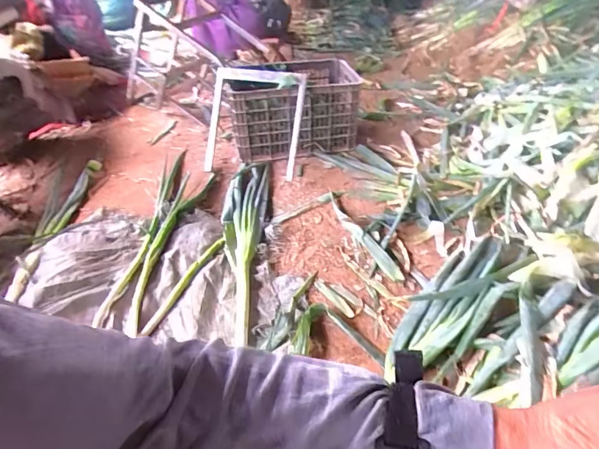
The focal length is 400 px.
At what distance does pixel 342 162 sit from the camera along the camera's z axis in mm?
1582

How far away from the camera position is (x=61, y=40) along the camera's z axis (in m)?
1.886

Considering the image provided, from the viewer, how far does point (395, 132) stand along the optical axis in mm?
1849

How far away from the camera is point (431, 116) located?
1.882 m

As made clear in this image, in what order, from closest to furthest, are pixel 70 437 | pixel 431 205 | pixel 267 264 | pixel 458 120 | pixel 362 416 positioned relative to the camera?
pixel 70 437, pixel 362 416, pixel 267 264, pixel 431 205, pixel 458 120

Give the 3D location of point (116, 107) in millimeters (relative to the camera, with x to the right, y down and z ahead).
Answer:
(-851, -549, 1898)

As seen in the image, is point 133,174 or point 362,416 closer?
point 362,416

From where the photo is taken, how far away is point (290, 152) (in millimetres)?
1519

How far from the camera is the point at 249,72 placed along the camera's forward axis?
146.6 cm

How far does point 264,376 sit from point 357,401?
0.070 meters

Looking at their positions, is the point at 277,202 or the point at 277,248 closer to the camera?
the point at 277,248

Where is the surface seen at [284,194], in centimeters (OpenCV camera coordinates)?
(-5.2, -10.9, 146.3)

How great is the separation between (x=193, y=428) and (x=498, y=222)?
1.235 metres

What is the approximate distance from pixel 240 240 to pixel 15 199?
80.7cm

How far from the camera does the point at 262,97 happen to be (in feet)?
4.746

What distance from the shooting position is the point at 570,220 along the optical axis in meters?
1.184

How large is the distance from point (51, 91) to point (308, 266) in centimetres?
136.9

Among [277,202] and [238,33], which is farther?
[238,33]

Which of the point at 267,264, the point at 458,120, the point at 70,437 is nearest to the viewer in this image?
the point at 70,437

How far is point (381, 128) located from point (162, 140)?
997 mm

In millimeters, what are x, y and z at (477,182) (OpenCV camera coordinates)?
(643, -151, 1408)

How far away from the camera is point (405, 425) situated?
26.7 centimetres

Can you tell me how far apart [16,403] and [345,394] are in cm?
19.5
